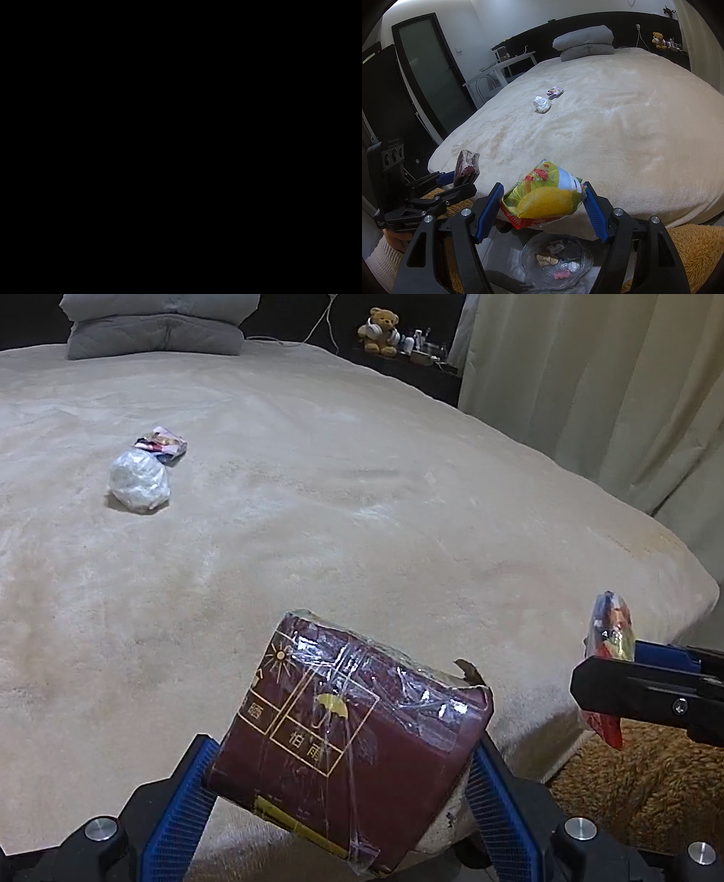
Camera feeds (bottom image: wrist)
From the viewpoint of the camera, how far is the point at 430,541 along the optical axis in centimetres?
39.4

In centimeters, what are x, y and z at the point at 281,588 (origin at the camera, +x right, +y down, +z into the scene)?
(-5.3, 0.0, 29.2)

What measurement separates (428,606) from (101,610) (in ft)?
0.74

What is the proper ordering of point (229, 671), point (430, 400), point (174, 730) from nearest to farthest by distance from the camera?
point (174, 730)
point (229, 671)
point (430, 400)

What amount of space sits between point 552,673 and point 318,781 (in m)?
0.29

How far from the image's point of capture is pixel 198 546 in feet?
1.00

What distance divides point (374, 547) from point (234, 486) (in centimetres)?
15.3

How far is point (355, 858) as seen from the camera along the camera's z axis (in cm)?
8.7

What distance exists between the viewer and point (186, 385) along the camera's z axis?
75.4 centimetres

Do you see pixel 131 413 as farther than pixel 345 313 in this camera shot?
No

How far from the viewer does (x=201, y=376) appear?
2.830 feet

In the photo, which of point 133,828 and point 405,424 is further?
point 405,424

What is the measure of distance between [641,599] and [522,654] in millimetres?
259

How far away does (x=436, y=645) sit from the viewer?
30.2 cm

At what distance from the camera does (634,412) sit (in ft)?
3.86

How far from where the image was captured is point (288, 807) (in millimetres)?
91

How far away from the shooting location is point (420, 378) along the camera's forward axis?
2.04 meters

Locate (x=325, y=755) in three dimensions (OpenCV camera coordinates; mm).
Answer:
(-8, 37, 93)

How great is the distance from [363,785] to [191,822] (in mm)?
41

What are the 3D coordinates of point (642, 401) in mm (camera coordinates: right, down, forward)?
(900, -619, 1139)

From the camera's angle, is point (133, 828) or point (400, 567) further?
point (400, 567)

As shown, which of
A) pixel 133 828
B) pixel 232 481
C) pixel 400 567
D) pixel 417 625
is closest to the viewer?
pixel 133 828

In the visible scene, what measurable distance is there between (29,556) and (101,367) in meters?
1.01
